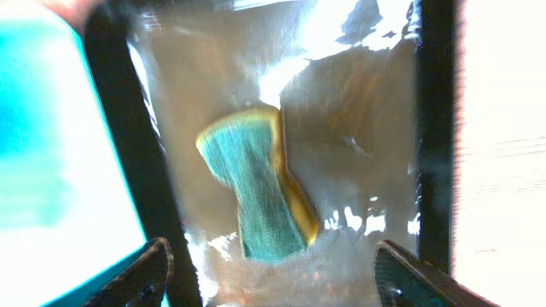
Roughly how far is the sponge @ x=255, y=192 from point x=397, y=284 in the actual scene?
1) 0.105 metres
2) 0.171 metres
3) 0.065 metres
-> 1
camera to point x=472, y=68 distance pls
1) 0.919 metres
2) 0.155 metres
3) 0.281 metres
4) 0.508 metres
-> 2
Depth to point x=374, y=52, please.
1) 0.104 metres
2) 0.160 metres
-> 2
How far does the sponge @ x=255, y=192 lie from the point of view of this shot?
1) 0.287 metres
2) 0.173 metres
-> 2
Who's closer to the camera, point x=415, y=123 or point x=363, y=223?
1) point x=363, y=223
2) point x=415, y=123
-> 2
